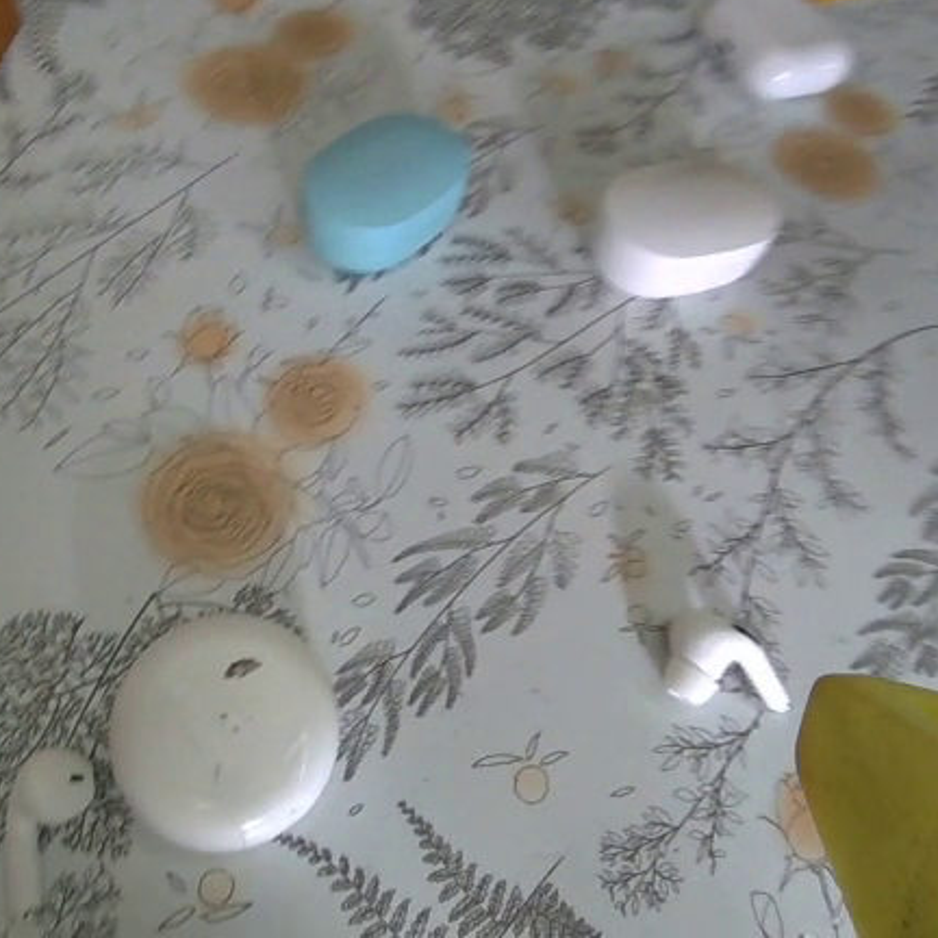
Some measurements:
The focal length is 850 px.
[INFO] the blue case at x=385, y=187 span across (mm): 61
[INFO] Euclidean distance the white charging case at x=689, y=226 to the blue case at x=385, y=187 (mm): 94
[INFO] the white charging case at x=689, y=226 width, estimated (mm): 59
